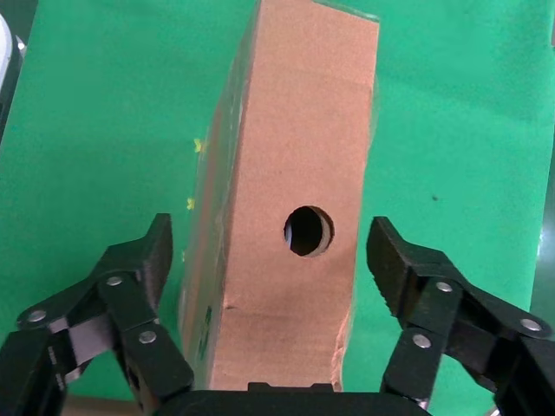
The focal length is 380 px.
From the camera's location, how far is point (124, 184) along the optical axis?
370 mm

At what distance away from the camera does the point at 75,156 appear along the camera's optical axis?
36.3 centimetres

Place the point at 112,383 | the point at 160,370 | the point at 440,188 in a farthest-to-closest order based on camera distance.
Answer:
the point at 440,188 → the point at 112,383 → the point at 160,370

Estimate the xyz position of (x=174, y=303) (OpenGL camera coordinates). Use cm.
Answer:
(-9.9, -9.2, -35.4)

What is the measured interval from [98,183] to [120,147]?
0.139 ft

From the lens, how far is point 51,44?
367mm

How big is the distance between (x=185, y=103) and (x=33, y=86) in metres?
0.152

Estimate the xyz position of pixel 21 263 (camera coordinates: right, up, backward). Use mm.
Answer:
(-248, -54, -346)

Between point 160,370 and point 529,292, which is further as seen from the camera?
point 529,292

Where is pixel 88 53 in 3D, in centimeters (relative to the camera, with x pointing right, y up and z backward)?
(-19.3, 15.8, -37.3)

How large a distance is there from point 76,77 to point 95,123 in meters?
0.051

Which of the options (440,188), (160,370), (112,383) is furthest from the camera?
(440,188)

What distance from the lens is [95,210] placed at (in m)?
0.363

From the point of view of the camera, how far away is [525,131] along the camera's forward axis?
0.464 m

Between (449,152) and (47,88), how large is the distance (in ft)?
1.435

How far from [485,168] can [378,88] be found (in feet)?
0.507

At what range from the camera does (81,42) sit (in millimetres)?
372

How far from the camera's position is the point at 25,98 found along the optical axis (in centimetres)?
35.9

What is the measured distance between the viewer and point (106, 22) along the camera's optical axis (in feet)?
1.241

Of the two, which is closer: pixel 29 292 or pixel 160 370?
pixel 160 370

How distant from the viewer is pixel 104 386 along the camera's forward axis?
0.338 m

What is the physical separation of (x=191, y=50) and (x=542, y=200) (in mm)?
435

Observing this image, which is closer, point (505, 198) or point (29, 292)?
point (29, 292)
